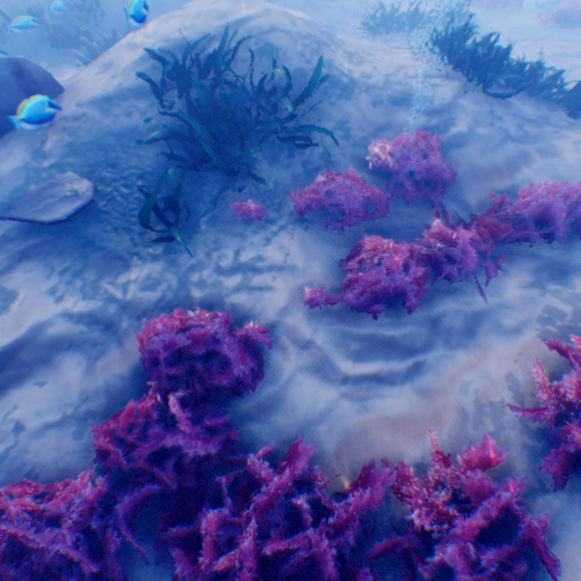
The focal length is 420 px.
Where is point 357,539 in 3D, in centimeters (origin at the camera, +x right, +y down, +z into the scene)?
(61, 220, 399)

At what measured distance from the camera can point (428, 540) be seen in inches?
155

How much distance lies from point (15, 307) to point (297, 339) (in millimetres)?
3434

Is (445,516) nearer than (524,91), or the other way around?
(445,516)

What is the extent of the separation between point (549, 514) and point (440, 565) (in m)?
1.12

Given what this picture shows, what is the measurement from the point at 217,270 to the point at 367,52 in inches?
229

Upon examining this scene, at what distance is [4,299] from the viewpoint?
5281 mm

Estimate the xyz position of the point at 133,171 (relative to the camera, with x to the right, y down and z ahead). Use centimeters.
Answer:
(-235, -180, 623)

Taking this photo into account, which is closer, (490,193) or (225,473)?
(225,473)

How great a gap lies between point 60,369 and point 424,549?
13.4 feet

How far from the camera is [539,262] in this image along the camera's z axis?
553 cm

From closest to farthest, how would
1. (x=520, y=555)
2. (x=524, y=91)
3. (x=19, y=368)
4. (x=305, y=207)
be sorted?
(x=520, y=555) → (x=19, y=368) → (x=305, y=207) → (x=524, y=91)

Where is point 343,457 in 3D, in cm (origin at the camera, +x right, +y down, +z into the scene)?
(52, 160, 427)

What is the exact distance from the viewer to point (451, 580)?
11.6 feet

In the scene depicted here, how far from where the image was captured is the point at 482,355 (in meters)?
4.75

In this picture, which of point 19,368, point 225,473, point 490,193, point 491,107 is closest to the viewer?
point 225,473

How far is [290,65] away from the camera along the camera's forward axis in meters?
6.96

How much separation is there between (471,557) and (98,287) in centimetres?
469

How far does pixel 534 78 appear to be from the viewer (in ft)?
26.6

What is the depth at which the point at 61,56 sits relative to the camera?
1137 centimetres

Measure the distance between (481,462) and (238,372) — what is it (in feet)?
7.83

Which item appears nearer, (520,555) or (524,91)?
(520,555)

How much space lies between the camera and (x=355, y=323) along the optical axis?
5.06 m
